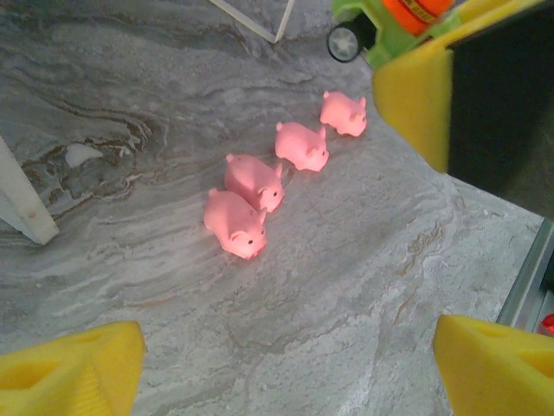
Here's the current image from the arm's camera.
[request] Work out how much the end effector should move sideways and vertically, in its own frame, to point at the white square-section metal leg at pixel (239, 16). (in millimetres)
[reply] left: 49mm, up: 100mm
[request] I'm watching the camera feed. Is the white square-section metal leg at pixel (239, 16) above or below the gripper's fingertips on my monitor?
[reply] above
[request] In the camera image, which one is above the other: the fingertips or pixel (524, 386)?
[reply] the fingertips
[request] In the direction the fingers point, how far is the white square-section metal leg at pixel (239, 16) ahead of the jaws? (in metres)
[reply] 0.337m
